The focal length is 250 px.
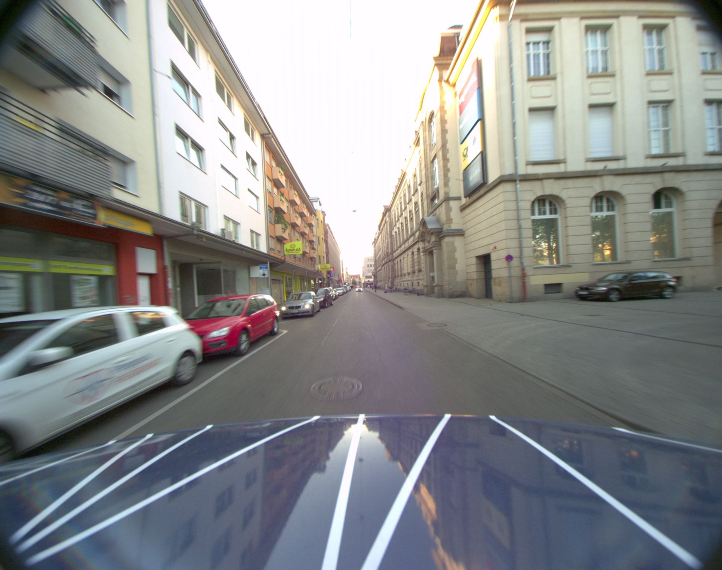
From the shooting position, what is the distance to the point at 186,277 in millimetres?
14271

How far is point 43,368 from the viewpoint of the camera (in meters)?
2.51

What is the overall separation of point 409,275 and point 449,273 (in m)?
18.5

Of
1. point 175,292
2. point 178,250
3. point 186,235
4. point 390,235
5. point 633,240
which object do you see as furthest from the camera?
point 390,235

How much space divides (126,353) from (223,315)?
4419 mm

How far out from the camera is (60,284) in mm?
8404

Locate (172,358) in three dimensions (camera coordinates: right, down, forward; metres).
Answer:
(-3.12, 1.15, 4.15)

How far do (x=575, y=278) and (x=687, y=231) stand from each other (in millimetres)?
7120

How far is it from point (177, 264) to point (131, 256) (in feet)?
17.0

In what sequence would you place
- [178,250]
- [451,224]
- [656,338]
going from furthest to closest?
[451,224] > [178,250] > [656,338]

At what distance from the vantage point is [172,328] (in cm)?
442

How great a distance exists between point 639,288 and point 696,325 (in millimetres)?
6190

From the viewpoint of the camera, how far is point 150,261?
952 centimetres

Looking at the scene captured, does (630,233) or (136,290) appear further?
(630,233)

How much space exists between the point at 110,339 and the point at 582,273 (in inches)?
769

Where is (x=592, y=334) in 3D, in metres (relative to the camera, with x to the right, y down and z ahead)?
(6.19, 1.27, 6.82)

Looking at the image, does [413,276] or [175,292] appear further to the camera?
[413,276]

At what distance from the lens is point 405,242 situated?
39791 millimetres

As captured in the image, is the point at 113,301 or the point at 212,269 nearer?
the point at 113,301

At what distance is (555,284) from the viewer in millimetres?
14420

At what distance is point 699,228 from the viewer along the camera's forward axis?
14.5 metres

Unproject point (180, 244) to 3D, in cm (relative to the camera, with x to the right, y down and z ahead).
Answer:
(-813, -193, 1133)

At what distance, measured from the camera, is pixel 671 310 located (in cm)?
957
